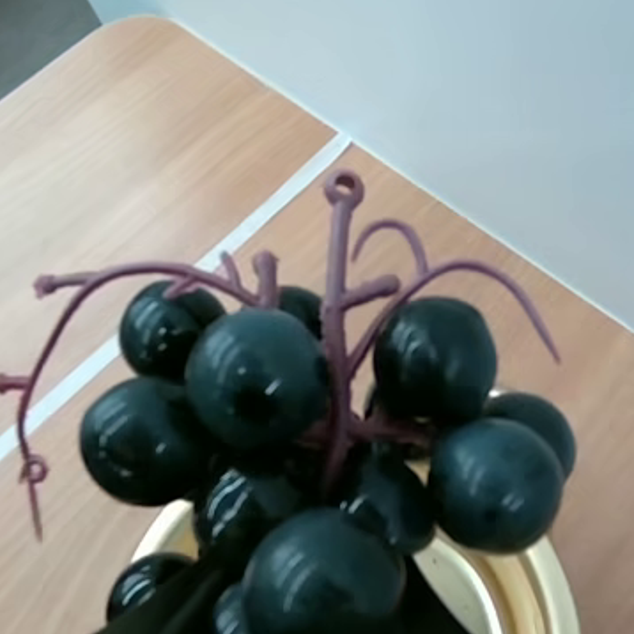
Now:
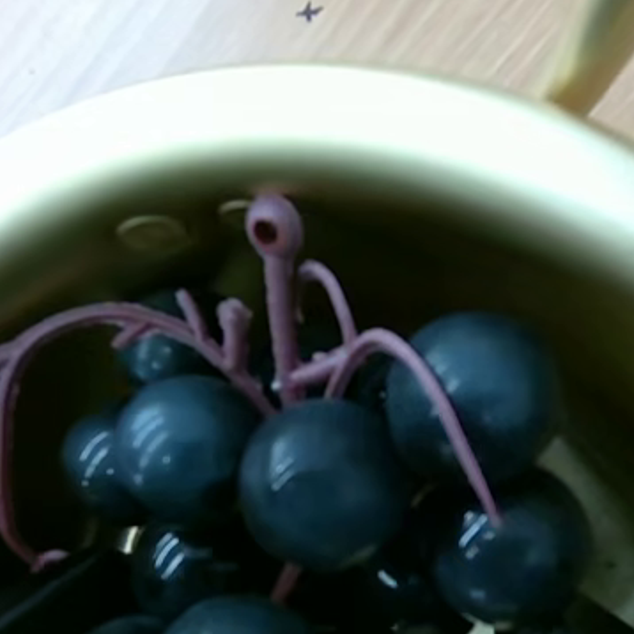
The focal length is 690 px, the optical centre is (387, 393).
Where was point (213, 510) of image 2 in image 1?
on the gripper
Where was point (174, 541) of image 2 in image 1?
on the gripper
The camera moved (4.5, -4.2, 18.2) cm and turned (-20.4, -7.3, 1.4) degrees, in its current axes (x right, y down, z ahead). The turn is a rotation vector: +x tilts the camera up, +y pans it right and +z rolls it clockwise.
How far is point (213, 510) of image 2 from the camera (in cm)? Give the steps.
Match in image 1: it moves with the camera, so can't triangulate
Depth by eye ~ 8.9 cm
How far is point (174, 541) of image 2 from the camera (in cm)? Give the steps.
Match in image 1: it moves with the camera, so can't triangulate
Depth by eye ~ 9.7 cm
